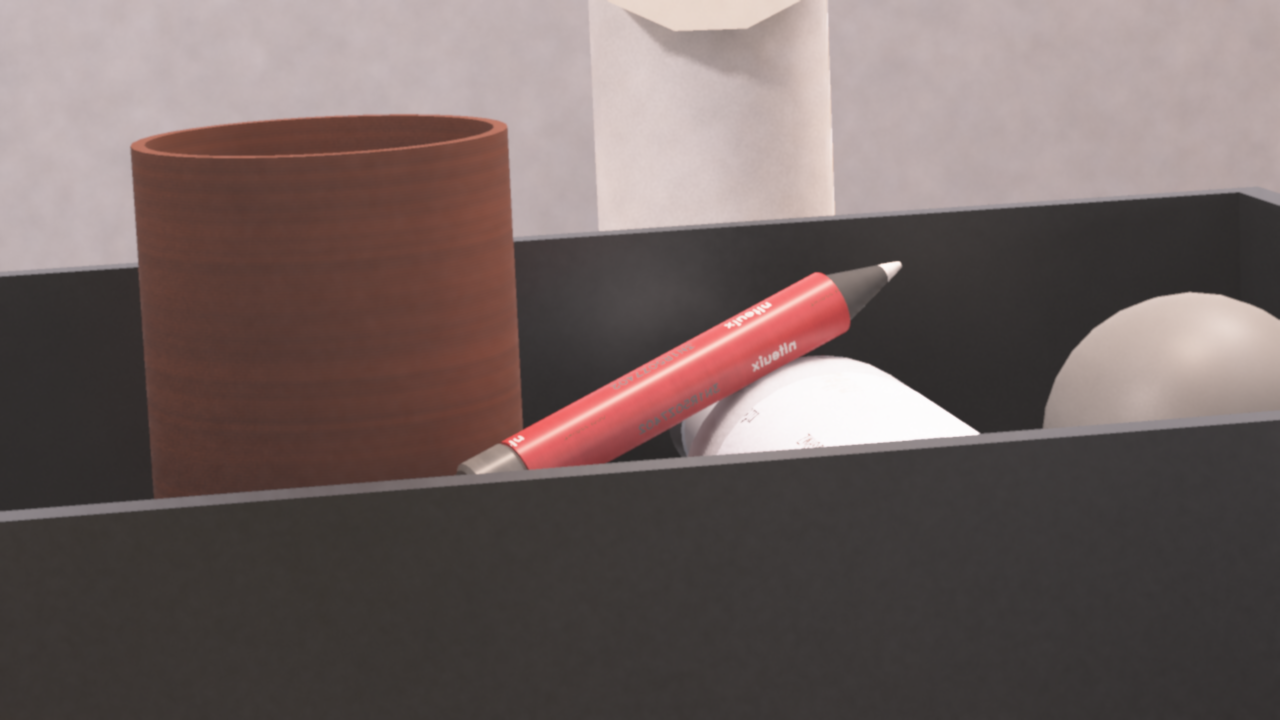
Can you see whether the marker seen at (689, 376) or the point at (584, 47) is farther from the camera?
The point at (584, 47).
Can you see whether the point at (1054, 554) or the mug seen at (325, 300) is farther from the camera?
The mug seen at (325, 300).
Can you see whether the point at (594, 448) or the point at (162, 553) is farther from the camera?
The point at (594, 448).
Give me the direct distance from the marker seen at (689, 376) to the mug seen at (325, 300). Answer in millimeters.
78 mm.
